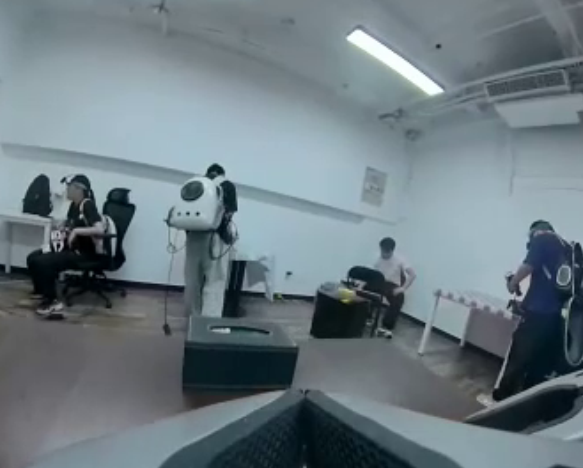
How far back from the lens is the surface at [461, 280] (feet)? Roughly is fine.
about 11 ft
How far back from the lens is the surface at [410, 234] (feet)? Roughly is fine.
about 15 ft
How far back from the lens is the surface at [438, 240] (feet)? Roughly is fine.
about 13 ft
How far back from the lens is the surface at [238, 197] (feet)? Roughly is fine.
about 12 ft
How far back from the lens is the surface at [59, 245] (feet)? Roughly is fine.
about 7 ft
